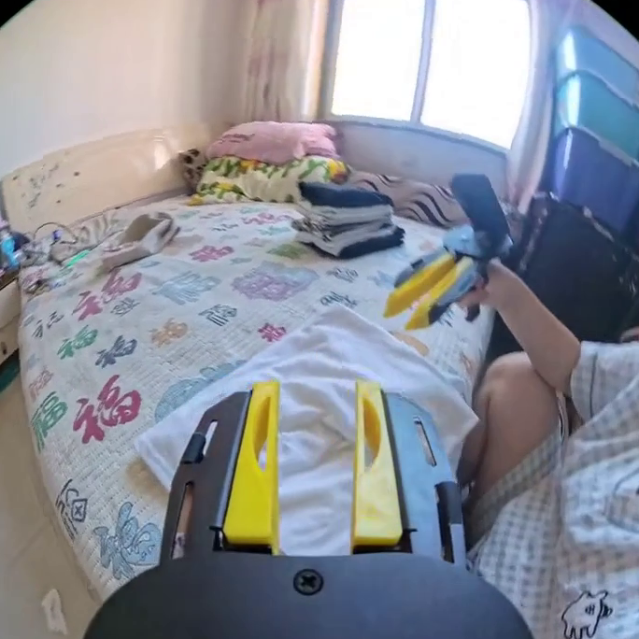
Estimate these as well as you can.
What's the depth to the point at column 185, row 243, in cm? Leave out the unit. 83.8
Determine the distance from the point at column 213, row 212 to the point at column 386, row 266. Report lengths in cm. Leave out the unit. 94.9
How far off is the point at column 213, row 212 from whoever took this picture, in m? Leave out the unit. 1.216
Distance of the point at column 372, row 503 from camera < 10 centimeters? Yes
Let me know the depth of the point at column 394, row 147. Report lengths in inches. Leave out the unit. 60.9
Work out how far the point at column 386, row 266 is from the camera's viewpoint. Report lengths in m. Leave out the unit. 0.717
